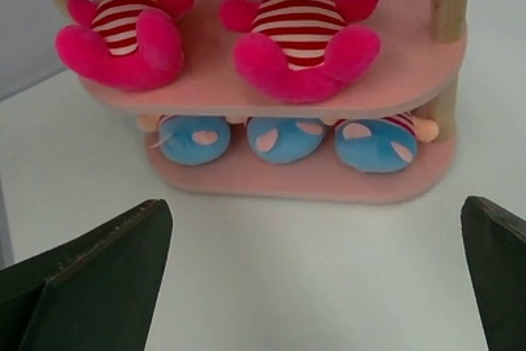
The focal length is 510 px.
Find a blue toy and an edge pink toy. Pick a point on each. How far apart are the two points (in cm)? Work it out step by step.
Blue toy: at (279, 139), depth ~ 56.5 cm
Edge pink toy: at (305, 47), depth ~ 40.6 cm
Difference across the image ~ 7.7 cm
Depth difference = 56.5 - 40.6 = 15.9 cm
Total distance = sqrt(difference across the image**2 + depth difference**2) = sqrt(7.7**2 + 15.9**2) = 17.7 cm
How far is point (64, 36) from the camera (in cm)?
42.8
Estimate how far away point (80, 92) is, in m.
0.785
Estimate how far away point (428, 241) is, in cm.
55.7
